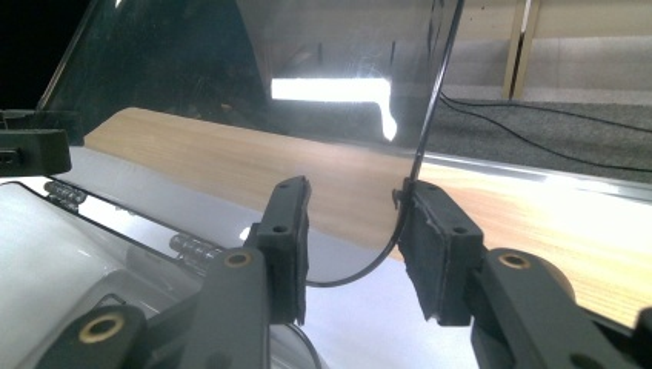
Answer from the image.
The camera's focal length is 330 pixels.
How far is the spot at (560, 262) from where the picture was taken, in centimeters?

Somewhere near 20.5 cm.

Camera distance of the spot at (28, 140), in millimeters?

166 mm or so.

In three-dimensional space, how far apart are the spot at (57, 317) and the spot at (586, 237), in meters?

About 0.362 m, straight-line.

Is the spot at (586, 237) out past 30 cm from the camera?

no

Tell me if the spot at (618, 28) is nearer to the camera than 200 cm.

yes

